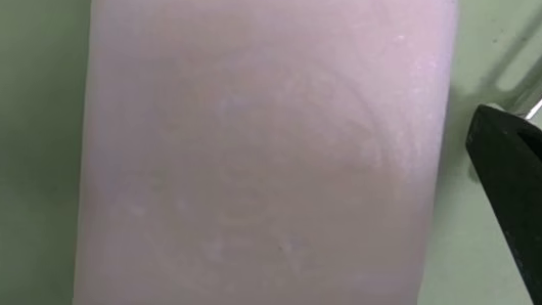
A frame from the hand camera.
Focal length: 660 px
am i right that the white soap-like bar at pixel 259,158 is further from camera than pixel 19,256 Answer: No
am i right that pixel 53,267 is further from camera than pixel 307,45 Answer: Yes
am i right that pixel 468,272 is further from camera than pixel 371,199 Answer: Yes
